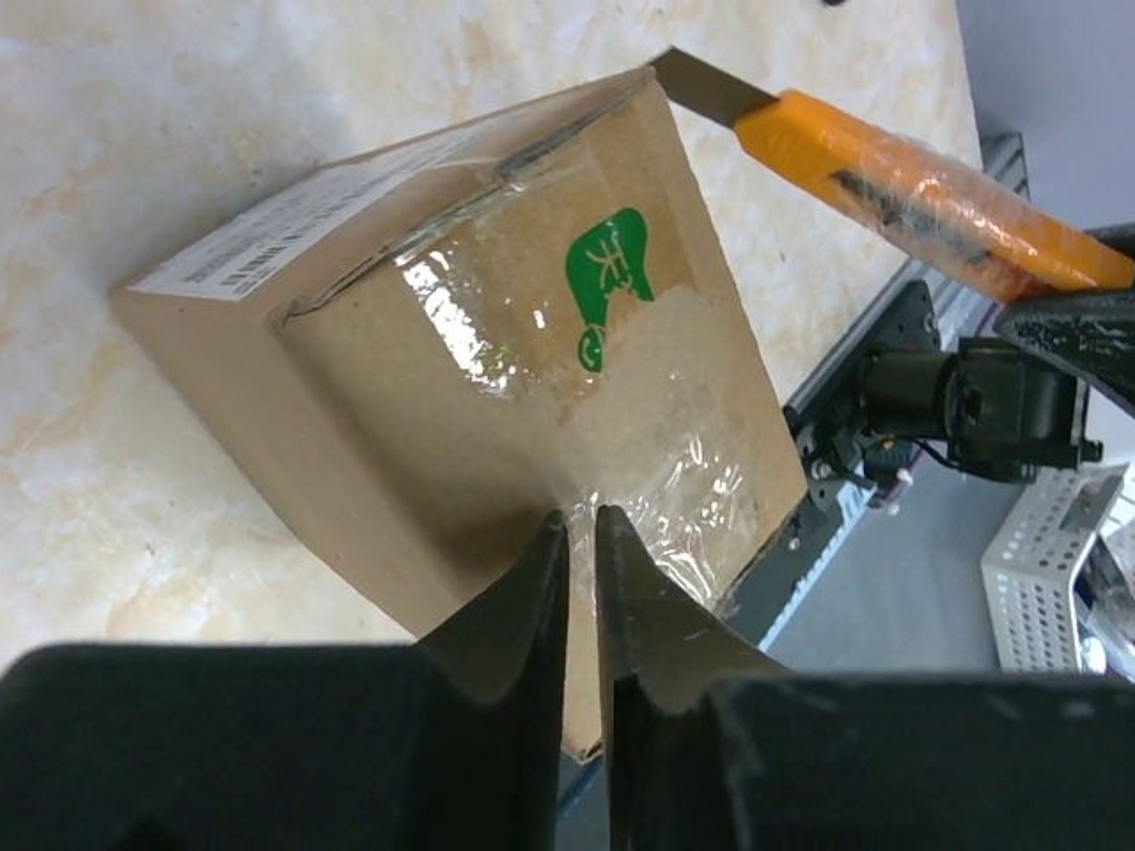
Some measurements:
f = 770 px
What's the biggest dimension of the orange utility knife at 921,187, in millimeters? Format: JSON
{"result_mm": 122}
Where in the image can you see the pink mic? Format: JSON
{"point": null}
